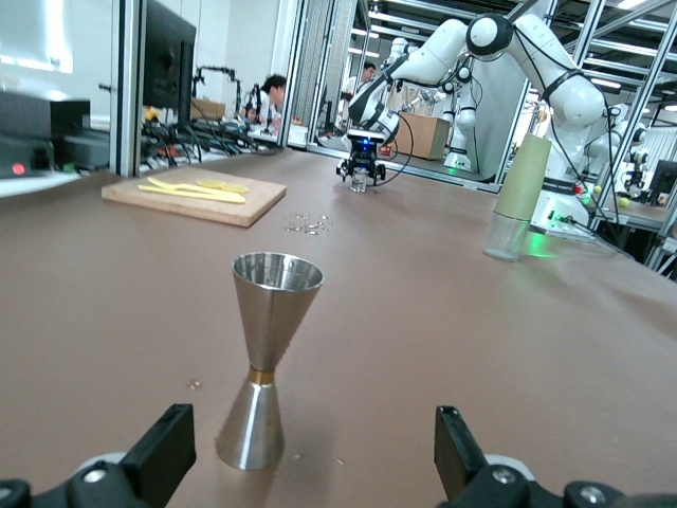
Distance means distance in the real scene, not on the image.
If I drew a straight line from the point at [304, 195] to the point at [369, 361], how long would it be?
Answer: around 69.0 centimetres
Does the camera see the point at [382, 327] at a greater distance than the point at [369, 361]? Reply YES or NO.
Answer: YES
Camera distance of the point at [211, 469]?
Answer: around 22.4 centimetres
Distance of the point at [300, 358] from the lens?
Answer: around 34.2 centimetres
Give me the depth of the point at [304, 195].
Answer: around 99.4 centimetres
